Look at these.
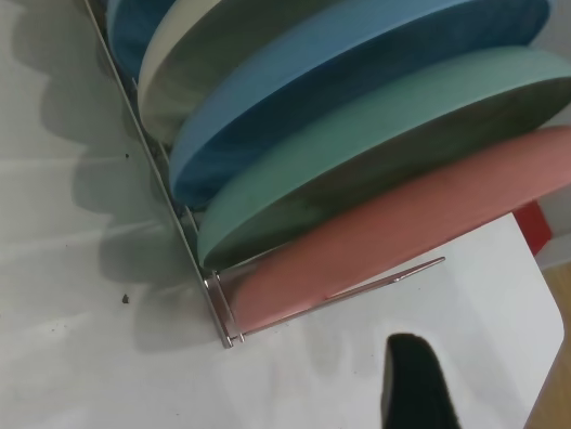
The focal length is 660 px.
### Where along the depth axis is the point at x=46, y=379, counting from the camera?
0.256 meters

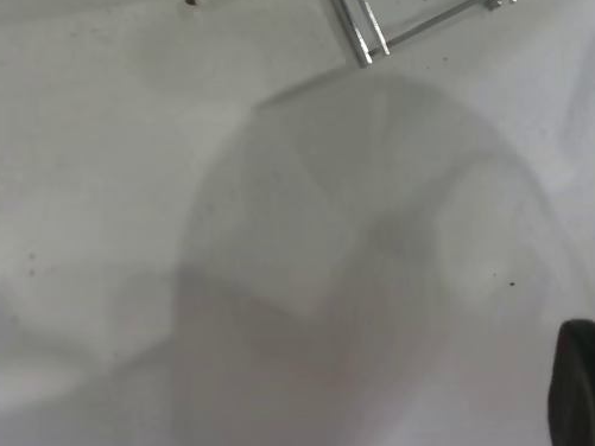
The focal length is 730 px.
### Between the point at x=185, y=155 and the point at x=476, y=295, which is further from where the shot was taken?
The point at x=476, y=295

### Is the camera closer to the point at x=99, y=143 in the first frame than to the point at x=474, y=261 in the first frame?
Yep

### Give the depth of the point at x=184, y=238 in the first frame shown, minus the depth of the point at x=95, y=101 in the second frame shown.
0.125 meters

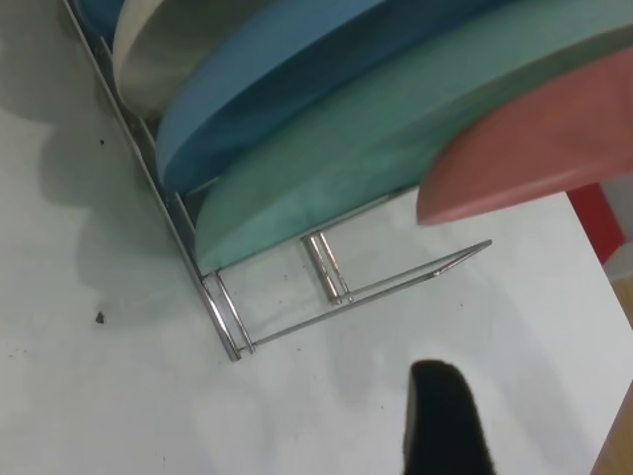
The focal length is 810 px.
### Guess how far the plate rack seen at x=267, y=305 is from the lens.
0.359 meters

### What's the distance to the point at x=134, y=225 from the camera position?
0.316 meters

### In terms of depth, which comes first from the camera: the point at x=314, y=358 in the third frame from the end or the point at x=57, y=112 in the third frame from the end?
The point at x=57, y=112 in the third frame from the end

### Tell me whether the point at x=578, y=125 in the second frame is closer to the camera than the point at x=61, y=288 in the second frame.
Nope

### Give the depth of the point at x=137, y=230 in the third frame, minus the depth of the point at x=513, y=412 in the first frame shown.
-0.204 meters

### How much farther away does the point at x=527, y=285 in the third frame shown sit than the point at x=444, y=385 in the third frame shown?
0.432 meters

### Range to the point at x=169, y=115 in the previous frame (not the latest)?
0.208 meters

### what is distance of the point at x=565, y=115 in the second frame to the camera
0.309 meters

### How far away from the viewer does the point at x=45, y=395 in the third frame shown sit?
0.268 meters

